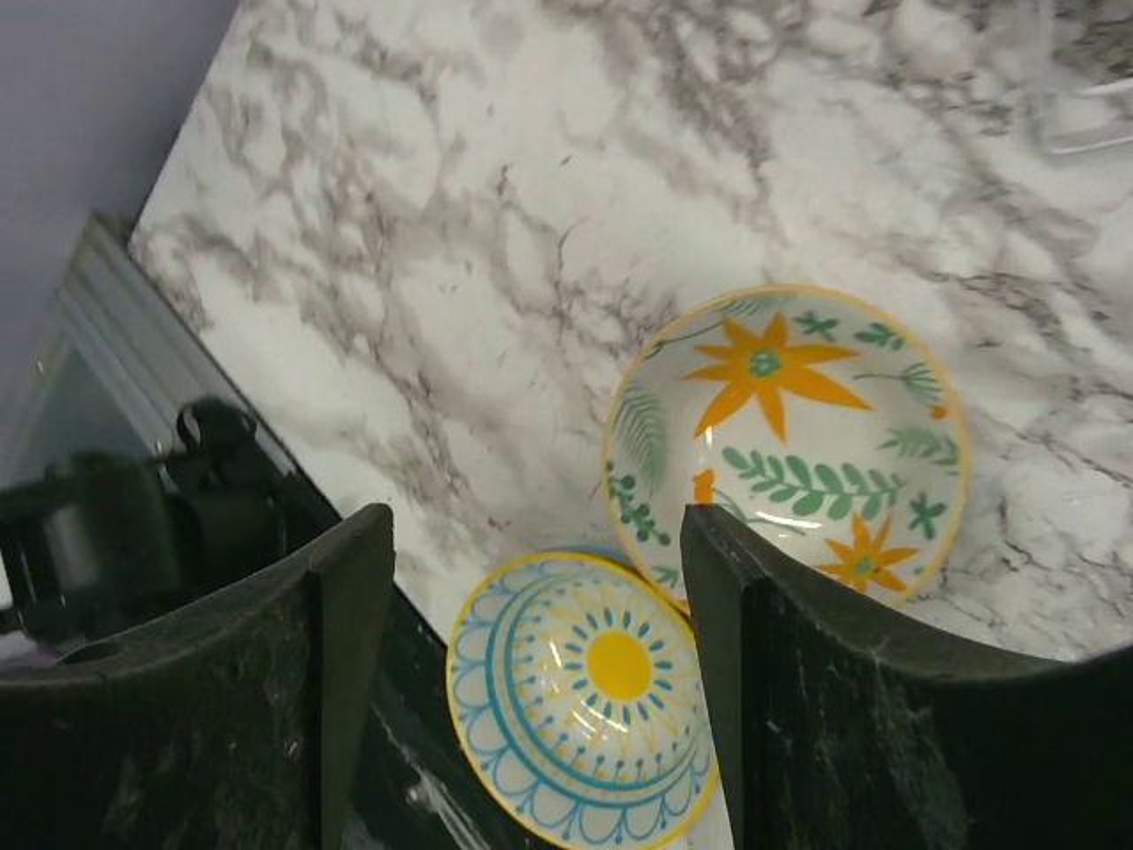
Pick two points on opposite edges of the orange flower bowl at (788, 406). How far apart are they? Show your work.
Physical size ≈ 12.1 cm
Edge pixels: (602, 451), (967, 442)
Size in the image = √((967 − 602)² + (451 − 442)²) = 365 px
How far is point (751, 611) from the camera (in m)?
0.097
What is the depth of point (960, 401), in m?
0.271
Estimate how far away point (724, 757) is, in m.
0.115
